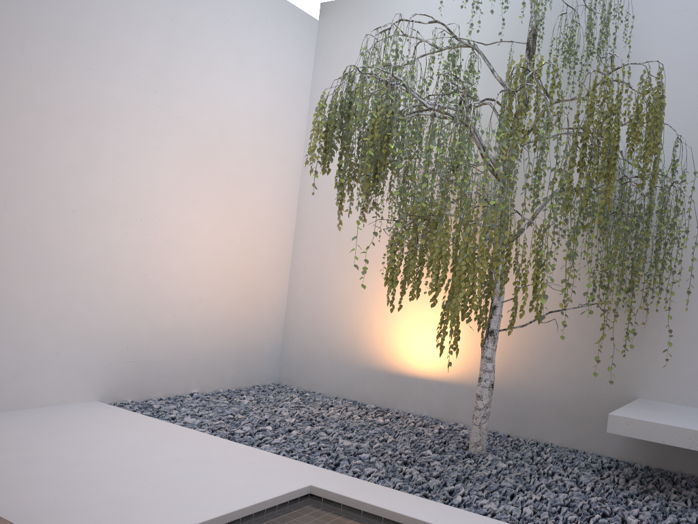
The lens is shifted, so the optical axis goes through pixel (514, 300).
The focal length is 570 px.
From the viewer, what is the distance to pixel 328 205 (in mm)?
4923

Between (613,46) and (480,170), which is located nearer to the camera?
(613,46)

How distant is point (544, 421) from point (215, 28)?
376 centimetres

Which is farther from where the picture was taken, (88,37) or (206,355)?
(206,355)

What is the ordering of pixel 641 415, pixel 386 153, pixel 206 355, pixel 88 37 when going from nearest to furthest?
pixel 386 153 → pixel 641 415 → pixel 88 37 → pixel 206 355

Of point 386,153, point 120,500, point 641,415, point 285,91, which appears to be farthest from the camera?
point 285,91

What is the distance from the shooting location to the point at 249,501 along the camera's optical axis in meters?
2.40

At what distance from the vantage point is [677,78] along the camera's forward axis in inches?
144

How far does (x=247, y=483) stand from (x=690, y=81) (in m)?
3.35

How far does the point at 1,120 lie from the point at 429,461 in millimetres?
3063

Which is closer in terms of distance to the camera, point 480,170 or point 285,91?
point 480,170

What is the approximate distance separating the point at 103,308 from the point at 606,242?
326cm

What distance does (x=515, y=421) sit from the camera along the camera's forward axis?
13.3 ft

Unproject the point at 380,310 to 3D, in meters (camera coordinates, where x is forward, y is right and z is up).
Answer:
(4.63, -1.05, -0.08)

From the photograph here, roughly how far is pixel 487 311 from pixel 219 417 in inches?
87.0

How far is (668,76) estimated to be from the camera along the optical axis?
3695mm

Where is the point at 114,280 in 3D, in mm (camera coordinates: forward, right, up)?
(3787, -2616, 132)

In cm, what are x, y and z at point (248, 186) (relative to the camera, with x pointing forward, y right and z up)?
(462, -213, 92)

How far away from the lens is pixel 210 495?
2420mm

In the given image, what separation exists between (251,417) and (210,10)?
9.69ft

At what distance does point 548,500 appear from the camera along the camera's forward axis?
2.83m

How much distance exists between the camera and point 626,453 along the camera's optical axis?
146 inches

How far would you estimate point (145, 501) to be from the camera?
2.29 meters
